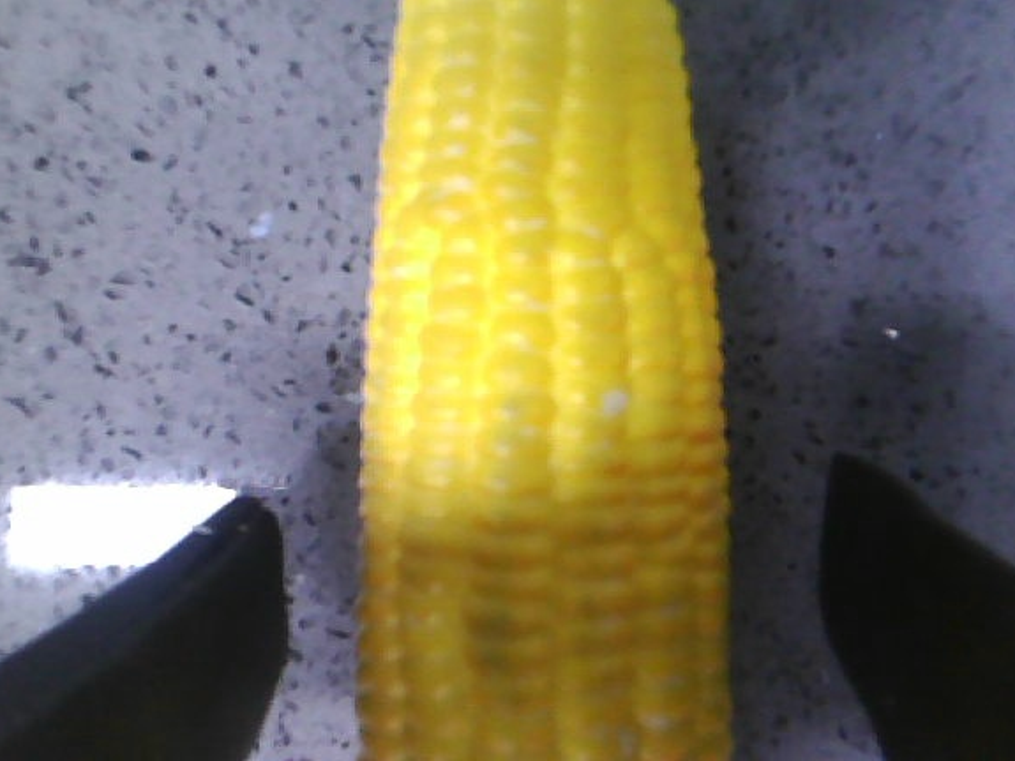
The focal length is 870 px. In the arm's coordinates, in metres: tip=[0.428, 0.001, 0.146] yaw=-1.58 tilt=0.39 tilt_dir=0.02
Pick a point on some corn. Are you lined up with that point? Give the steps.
Corn: at (544, 477)
Spot straight below the gripper: (563, 555)
Gap right in the picture ~ -0.001 m
Gap up in the picture ~ 0.014 m
Picture right, in the arm's axes = (cos(yaw), sin(yaw)) = (cos(-1.58), sin(-1.58)) = (-0.009, -1.000)
Picture up, in the arm's axes = (-sin(yaw), cos(yaw)) = (1.000, -0.009)
Move = gap right * picture right + gap up * picture up = -0.001 * (-0.009, -1.000) + 0.014 * (1.000, -0.009) = (0.014, 0.001) m
Goal = tip + move = (0.428, 0.001) + (0.014, 0.001) = (0.442, 0.002) m
Distance to move = sqrt(0.014**2 + 0.001**2) = 0.014 m
Lined up (within 0.02 m)? 0.014 < 0.02, so yes
